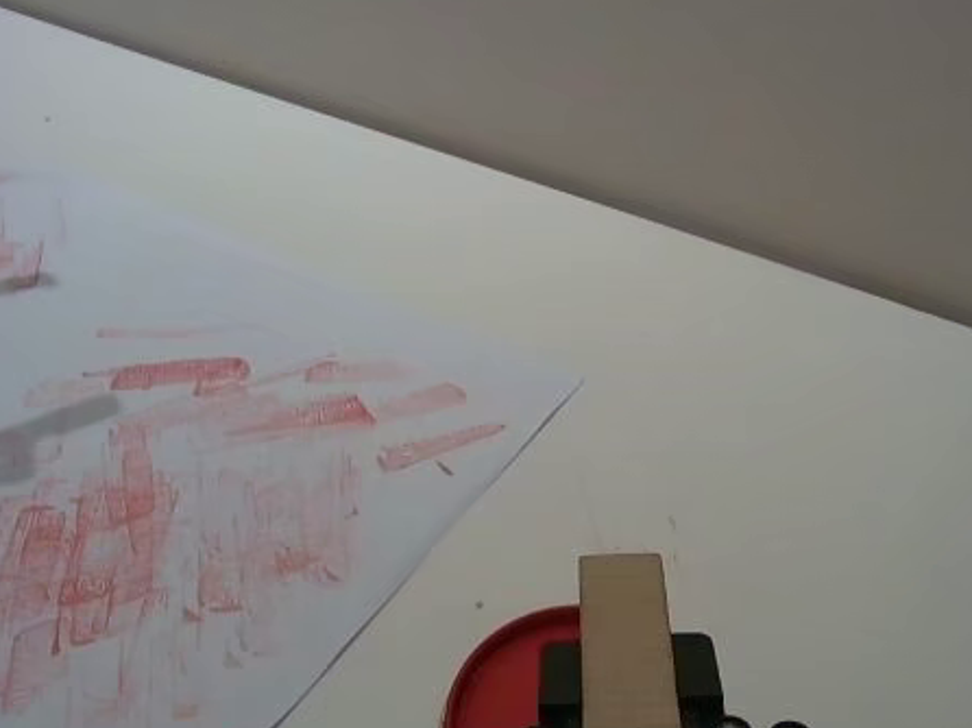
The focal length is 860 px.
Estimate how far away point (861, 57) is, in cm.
34.3
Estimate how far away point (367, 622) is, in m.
0.215
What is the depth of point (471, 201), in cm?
38.6
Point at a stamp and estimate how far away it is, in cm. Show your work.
Pixel: (628, 672)
Endpoints: (579, 692), (675, 688)
Size in pixels = sqrt((675 - 579)^2 + (692 - 688)^2) = 96 px
Real size ≈ 1.7 cm
Depth = focal length * real size / size in pixels = 860 * 1.7 / 96 = 15.2 cm
